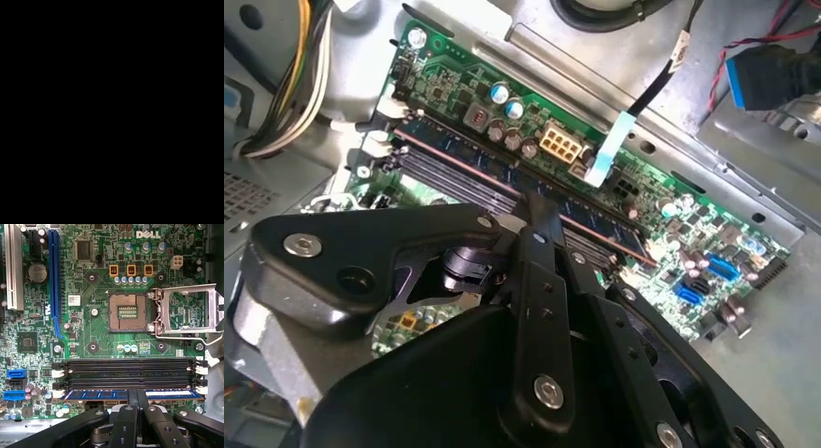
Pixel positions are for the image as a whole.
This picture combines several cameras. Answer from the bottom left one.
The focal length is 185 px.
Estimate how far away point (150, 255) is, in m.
0.199
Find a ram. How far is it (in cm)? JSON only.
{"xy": [118, 394], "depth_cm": 18.6}
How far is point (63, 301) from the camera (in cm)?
20.1
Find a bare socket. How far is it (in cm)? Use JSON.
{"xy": [127, 311], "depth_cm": 20.2}
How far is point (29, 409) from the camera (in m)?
0.203
